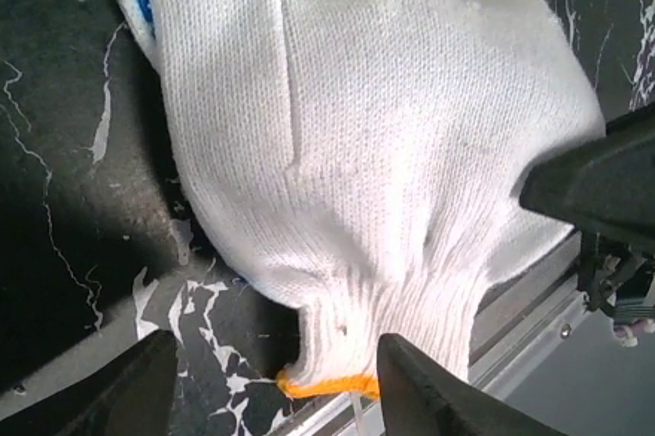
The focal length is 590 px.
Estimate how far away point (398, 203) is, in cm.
15.8
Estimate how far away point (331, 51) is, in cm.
14.1
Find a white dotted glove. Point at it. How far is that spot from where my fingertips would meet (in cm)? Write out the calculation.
Where the fingertips would meet: pixel (276, 345), depth ≈ 14.9 cm
White dotted glove: pixel (368, 88), depth ≈ 14.3 cm
Forward = object depth - fingertip depth = 14.3 - 14.9 = -0.6 cm
Right of the fingertips ≈ 2.3 cm
Down from the fingertips ≈ -6.4 cm
Distance = sqrt(forward^2 + right^2 + down^2) = sqrt((-0.6)^2 + 2.3^2 + (-6.4)^2) = 6.8 cm
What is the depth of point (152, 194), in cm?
15.7
